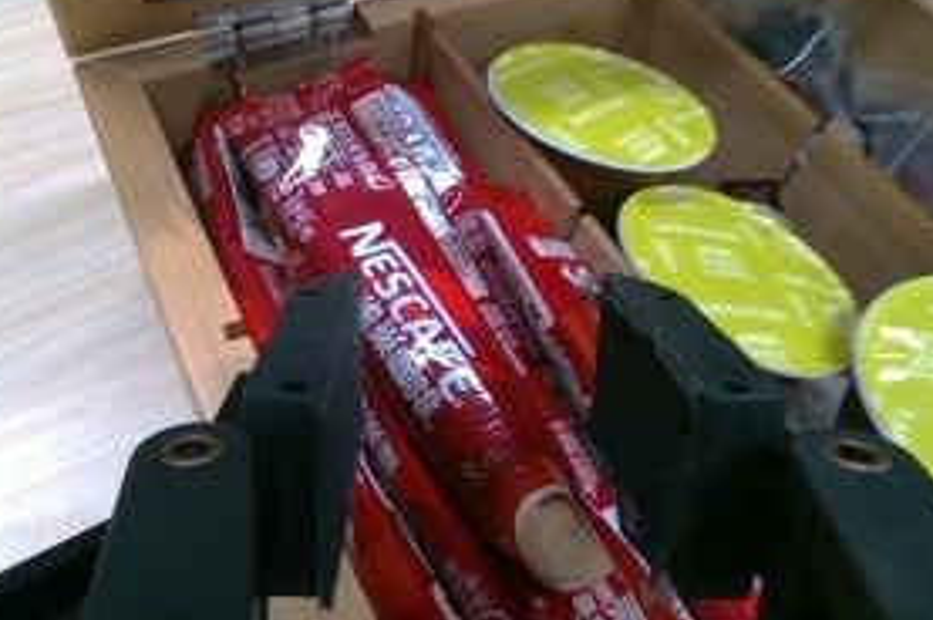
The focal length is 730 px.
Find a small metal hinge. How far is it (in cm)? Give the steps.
Location: (287, 21)
Endpoints: (202, 42), (351, 11)
Size in pixels = sqrt((351 - 202)^2 + (42 - 11)^2) = 152 px
True size: about 3.6 cm
Distance = focal length * true size / size in pixels = 730 * 3.6 / 152 = 17.3 cm
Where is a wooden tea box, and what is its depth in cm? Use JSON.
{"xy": [200, 15], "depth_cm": 15.7}
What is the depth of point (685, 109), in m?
0.169
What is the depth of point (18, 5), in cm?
28.6
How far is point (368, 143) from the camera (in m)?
0.147
